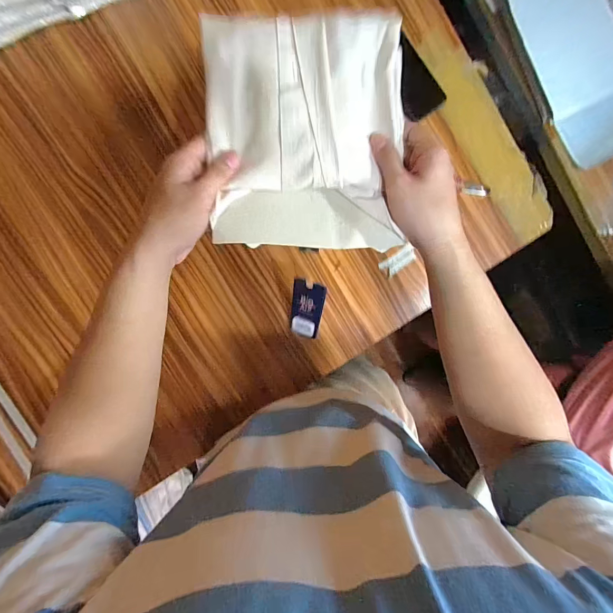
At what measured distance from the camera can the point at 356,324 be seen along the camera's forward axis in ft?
1.859

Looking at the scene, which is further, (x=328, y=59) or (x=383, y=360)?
(x=383, y=360)

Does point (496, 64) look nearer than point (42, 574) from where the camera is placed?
No

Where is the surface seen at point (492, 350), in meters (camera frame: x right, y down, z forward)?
(0.181, 0.042, 0.331)

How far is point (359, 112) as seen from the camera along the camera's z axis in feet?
1.171

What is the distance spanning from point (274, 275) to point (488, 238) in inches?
15.29

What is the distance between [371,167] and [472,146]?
1.183ft

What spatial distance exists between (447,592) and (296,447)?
0.652 feet

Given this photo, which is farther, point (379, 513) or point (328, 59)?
point (328, 59)

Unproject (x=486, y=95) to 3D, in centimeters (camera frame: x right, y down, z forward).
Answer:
(31.5, -37.0, 59.7)

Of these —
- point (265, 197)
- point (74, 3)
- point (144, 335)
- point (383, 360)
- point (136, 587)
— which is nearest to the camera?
point (136, 587)

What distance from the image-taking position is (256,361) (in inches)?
21.54

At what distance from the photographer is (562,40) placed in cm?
64.2

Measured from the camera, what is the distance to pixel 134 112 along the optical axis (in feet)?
1.699

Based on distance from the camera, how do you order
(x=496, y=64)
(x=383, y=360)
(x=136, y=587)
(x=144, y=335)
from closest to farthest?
(x=136, y=587) < (x=144, y=335) < (x=496, y=64) < (x=383, y=360)

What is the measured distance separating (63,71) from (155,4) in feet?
0.583

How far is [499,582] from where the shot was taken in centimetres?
19.3

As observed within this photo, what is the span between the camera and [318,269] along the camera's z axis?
555 millimetres

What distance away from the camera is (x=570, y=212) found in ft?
2.203

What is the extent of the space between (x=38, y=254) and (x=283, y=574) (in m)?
0.535

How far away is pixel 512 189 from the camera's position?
2.003ft

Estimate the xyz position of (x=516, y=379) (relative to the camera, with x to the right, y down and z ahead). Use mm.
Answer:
(198, 69, 322)

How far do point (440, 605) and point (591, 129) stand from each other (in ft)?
2.692
